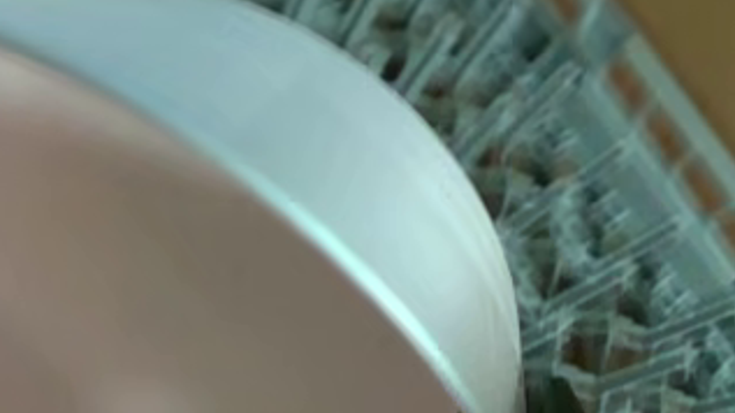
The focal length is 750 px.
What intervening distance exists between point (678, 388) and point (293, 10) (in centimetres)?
32.4

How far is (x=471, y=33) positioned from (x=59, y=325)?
0.386 metres

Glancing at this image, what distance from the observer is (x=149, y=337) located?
0.512ft

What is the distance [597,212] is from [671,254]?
0.054 metres

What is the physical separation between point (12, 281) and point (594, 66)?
0.379 metres

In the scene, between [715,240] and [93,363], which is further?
[715,240]

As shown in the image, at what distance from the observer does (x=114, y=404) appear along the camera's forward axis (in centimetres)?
15.9

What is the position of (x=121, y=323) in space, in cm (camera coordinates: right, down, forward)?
(-4.6, 2.2, 15.6)

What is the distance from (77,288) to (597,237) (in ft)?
1.190

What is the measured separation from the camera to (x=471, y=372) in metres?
0.078

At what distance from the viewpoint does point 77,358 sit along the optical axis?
15.8 cm

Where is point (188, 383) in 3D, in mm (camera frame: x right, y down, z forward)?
(-34, 34, 157)

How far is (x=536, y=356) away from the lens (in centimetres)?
42.3

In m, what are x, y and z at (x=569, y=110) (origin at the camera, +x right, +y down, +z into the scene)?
(0.130, -0.062, 0.469)

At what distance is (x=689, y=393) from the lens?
0.430m

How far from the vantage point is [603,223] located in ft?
1.507

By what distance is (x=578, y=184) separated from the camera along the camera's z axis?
46.6 centimetres

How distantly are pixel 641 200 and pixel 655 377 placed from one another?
0.356 feet

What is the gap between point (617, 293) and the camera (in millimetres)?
448
